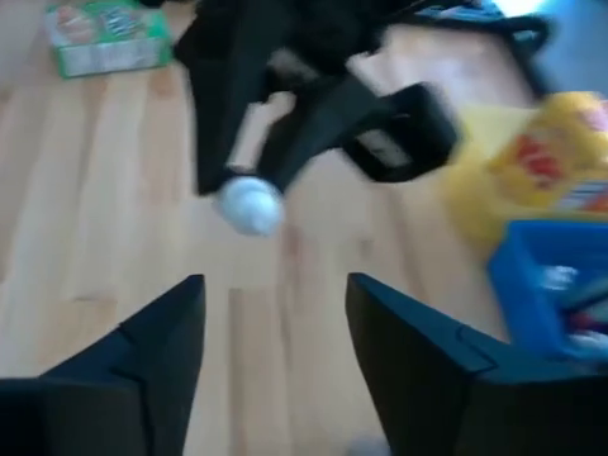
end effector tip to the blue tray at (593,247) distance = 0.404 m.
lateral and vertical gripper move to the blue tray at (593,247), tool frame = Right by 0.307 m; down by 0.093 m.
